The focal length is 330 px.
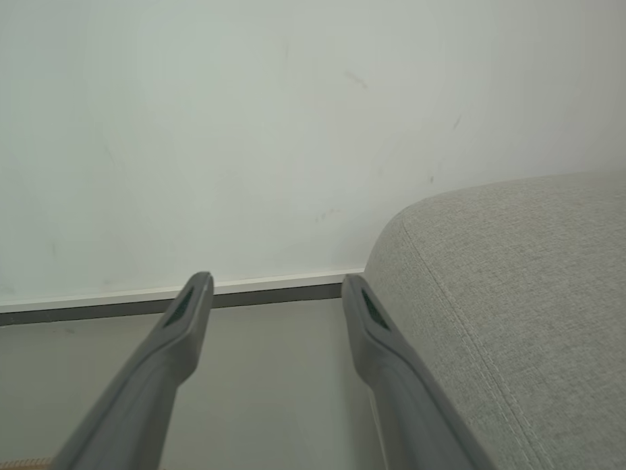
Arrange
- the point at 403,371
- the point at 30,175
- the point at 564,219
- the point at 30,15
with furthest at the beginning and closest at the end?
the point at 30,175, the point at 30,15, the point at 564,219, the point at 403,371

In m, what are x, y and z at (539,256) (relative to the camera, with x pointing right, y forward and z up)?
(0.161, 0.246, -0.016)

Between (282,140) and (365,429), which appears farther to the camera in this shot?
(282,140)

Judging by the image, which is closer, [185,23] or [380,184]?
[185,23]

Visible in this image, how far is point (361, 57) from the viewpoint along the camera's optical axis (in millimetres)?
510

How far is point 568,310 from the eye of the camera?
0.204 metres

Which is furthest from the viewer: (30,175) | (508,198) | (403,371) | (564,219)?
(30,175)

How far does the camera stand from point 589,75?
54.1 centimetres

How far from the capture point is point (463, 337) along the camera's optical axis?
0.735ft

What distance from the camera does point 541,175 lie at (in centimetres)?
61.9

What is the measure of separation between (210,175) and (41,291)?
1.665ft

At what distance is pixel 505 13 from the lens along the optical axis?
49.5 cm

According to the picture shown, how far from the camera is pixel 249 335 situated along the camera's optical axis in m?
0.656

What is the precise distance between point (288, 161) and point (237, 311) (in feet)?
1.158

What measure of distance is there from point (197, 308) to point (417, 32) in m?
0.544

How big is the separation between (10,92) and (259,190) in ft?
1.422

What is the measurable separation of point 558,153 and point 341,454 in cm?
60.9

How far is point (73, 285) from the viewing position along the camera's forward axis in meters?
0.679

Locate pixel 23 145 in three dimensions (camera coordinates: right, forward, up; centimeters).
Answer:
(-50.6, 53.0, 16.0)

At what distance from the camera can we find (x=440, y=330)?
24.1cm

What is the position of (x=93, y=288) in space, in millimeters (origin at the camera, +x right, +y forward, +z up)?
(-495, 686, -119)

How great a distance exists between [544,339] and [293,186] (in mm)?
464

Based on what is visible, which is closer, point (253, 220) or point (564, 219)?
point (564, 219)
